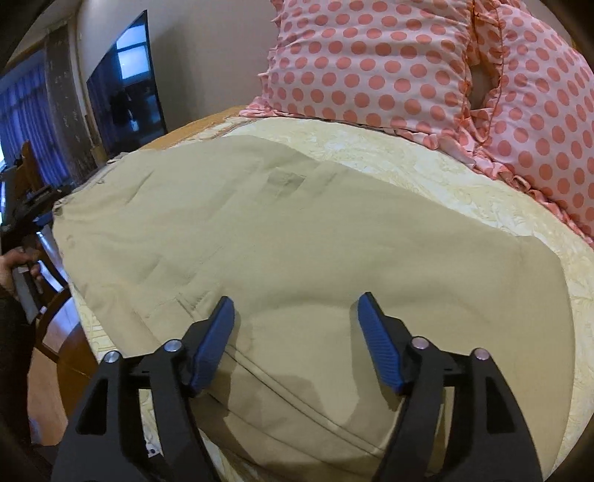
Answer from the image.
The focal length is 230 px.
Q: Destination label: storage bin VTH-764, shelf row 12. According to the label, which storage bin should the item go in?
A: VTH-764
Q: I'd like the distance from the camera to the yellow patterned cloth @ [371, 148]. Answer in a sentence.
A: From where the picture was taken, the yellow patterned cloth @ [371, 148] is about 28.5 centimetres away.
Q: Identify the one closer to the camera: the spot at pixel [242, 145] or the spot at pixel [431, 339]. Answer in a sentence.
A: Of the spot at pixel [242, 145] and the spot at pixel [431, 339], the shallower in depth is the spot at pixel [431, 339].
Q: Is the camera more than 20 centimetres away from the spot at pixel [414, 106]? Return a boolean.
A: True
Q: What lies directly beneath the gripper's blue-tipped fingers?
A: A plain beige cloth item
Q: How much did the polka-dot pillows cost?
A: The photo can't tell us what the pillows cost.
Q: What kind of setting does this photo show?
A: A room inside a home
